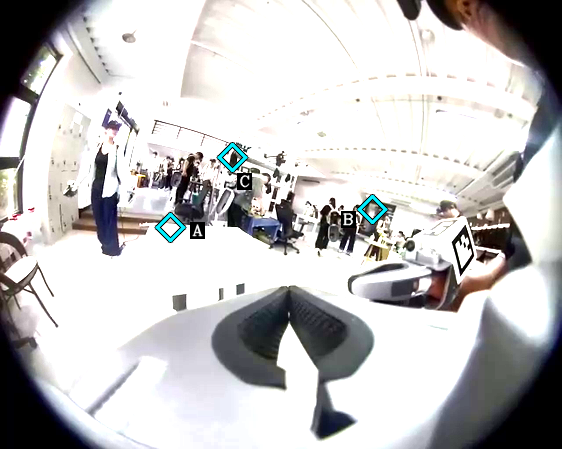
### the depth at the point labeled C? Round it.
Around 8 ft

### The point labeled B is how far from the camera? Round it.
Around 18 ft

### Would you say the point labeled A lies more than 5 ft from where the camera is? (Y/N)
N

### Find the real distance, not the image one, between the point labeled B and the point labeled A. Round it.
Around 22 ft

